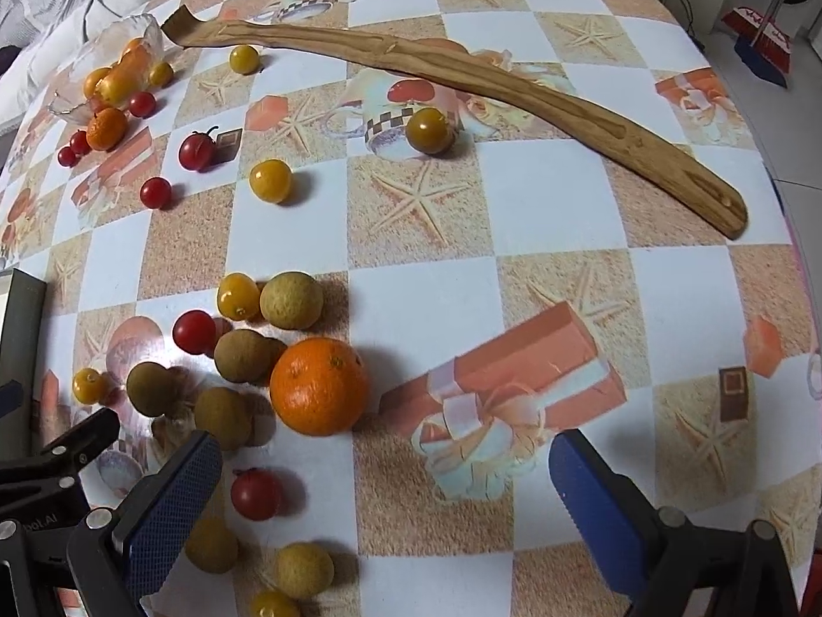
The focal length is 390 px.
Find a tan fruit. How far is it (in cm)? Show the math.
Position in the image: (292, 297)
Edge pixels: (259, 300), (323, 300)
Size in pixels = 323 − 259 = 64 px
Real size ≈ 2.7 cm
Depth = focal length × real size / size in pixels = 390 × 2.7 / 64 = 16.5 cm
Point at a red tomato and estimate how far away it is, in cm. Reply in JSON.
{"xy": [194, 332], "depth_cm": 16.8}
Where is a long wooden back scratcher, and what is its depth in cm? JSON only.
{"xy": [604, 130], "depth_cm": 15.8}
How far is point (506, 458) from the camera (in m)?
0.146
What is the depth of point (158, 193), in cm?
19.8
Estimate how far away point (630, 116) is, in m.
0.167
